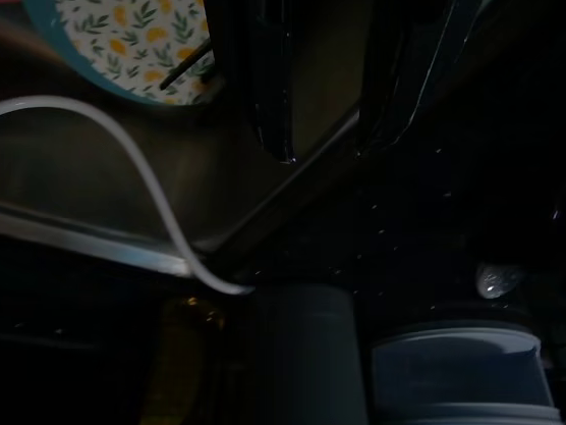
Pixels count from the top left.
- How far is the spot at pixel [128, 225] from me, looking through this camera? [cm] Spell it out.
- Forty-one centimetres.
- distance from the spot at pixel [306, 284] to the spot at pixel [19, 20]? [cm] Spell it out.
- Thirty-eight centimetres.
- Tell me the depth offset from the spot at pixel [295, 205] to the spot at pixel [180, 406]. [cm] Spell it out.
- Eleven centimetres.
